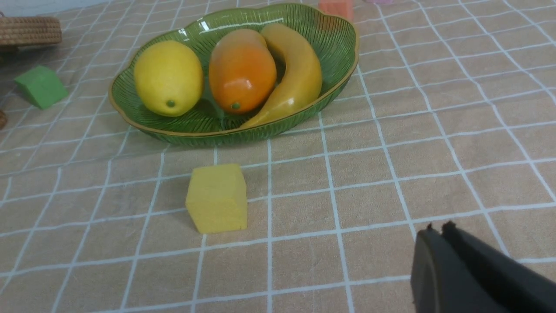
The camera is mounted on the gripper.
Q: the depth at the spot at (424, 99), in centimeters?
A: 35.9cm
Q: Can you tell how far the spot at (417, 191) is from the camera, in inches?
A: 11.2in
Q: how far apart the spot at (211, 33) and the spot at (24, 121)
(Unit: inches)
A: 9.3in
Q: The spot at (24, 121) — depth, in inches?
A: 17.8in
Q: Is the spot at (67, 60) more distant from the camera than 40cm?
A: yep
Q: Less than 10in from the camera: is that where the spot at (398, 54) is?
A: nope
